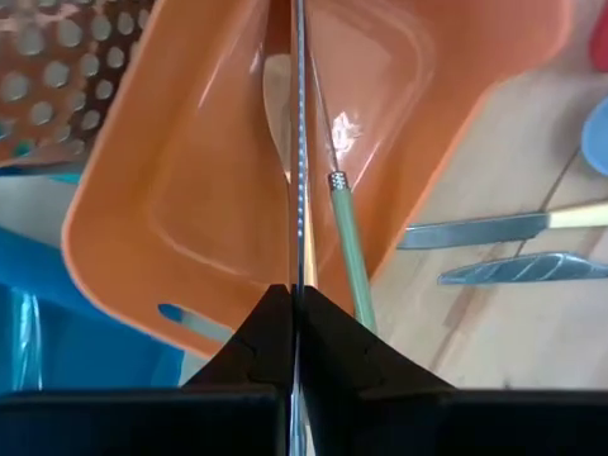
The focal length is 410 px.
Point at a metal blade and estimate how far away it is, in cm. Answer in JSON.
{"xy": [540, 266], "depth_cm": 26.0}
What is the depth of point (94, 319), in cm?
26.3
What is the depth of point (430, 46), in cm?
22.3
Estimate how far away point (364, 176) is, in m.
0.24
